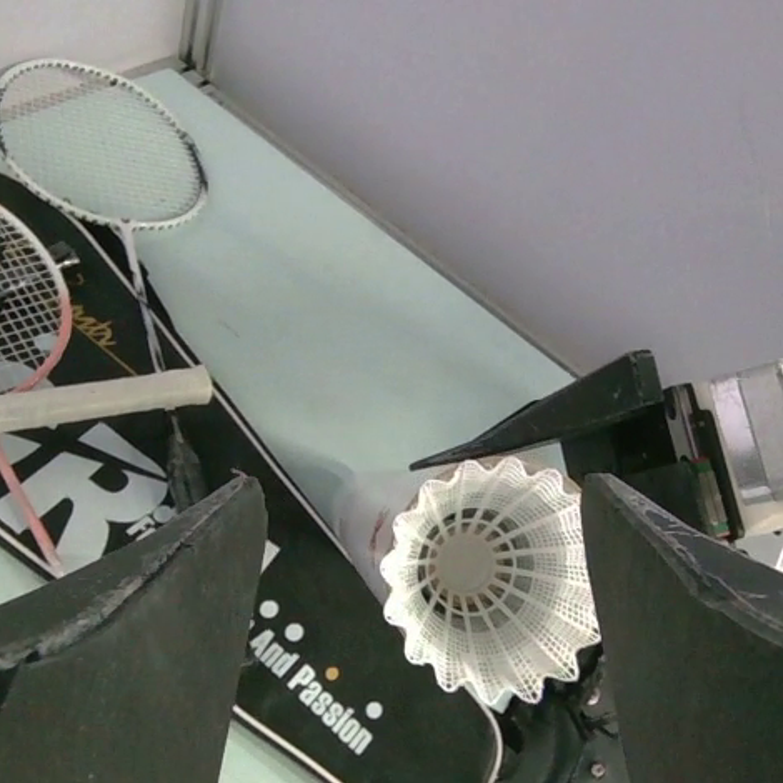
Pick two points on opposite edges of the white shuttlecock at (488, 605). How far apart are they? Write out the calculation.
Physical size ≈ 6.8 cm
Opposite edges: (467, 462), (502, 700)
Size in pixels = √((502 - 467)² + (700 - 462)²) = 241 px
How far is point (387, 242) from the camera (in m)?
0.819
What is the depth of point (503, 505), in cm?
23.1
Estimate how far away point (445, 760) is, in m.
0.493
